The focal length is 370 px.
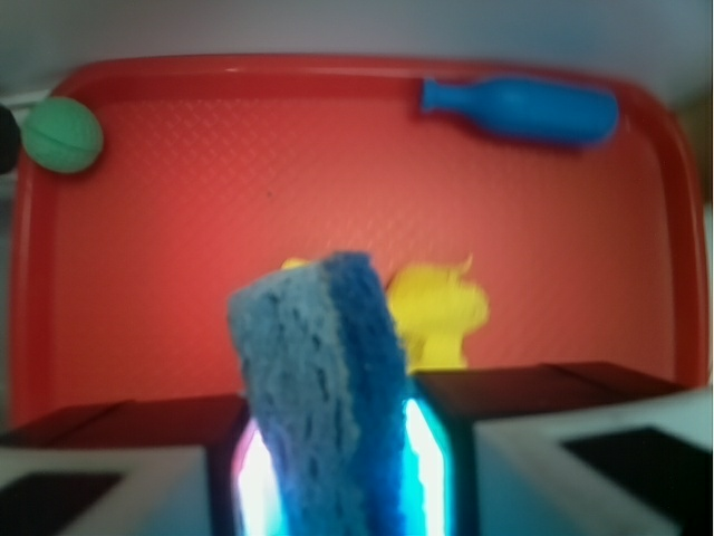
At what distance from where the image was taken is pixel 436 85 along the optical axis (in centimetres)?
21.5

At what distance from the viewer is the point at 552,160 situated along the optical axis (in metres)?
0.224

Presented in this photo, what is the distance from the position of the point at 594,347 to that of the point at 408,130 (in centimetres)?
17.8

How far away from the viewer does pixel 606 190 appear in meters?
0.225

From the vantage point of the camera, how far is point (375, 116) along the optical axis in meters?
0.222

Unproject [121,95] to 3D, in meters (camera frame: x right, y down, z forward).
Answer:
(-0.134, -0.110, 0.216)

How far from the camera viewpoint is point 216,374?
21.3 centimetres

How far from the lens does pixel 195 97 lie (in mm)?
219

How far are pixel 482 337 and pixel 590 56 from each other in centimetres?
18.2

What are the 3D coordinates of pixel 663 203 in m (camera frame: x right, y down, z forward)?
(0.216, -0.046, 0.227)

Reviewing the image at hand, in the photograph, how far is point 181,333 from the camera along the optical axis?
0.213 m

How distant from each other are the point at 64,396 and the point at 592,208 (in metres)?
0.346

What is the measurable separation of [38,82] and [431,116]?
253 mm

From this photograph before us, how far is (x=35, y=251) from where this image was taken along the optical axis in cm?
20.3

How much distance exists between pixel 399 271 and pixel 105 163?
189 millimetres

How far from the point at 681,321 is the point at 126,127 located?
0.374 metres

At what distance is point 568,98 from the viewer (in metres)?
0.209

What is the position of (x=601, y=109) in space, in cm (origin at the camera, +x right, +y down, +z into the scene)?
(16.0, -9.9, 21.0)
